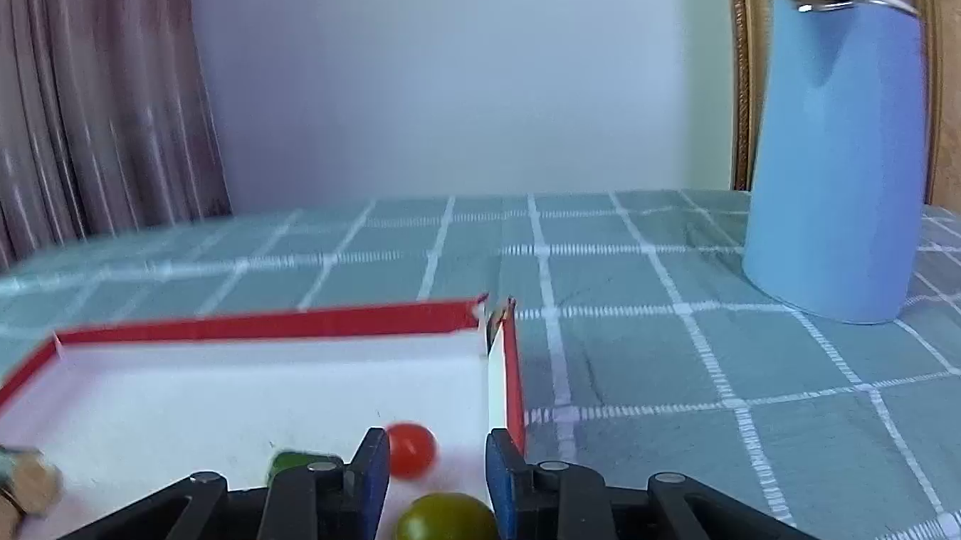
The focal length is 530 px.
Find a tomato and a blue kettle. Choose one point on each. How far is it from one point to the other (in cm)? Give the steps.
Tomato: pixel (409, 442), depth ≈ 21.6 cm
Blue kettle: pixel (841, 153), depth ≈ 26.0 cm
Gap in the image plane ≈ 31.5 cm
Depth gap = 26.0 - 21.6 = 4.4 cm
Distance = √(gap in the image plane² + depth gap²) = √(31.5² + 4.4²) = 31.8 cm
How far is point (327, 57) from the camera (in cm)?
106.6
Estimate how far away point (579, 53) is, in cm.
88.6
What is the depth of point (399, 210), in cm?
57.9
